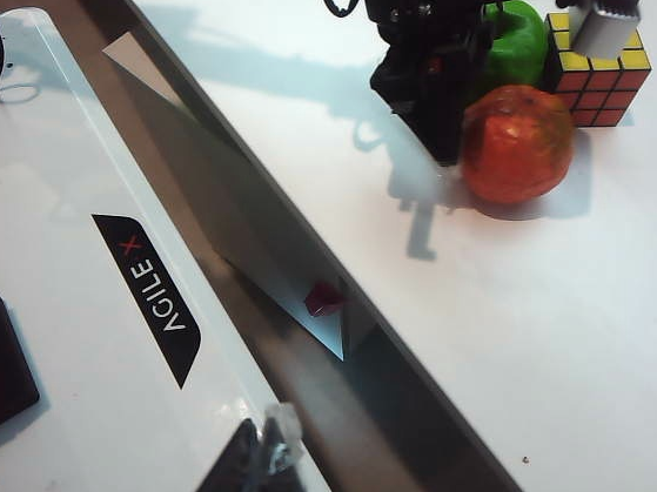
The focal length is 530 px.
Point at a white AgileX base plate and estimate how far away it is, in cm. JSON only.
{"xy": [72, 294], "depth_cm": 36.3}
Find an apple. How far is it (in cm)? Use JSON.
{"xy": [514, 39], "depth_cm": 35.5}
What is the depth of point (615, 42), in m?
0.25
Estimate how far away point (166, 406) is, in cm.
32.4
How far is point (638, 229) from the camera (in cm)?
35.6
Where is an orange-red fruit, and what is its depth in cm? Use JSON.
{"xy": [517, 143], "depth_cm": 32.0}
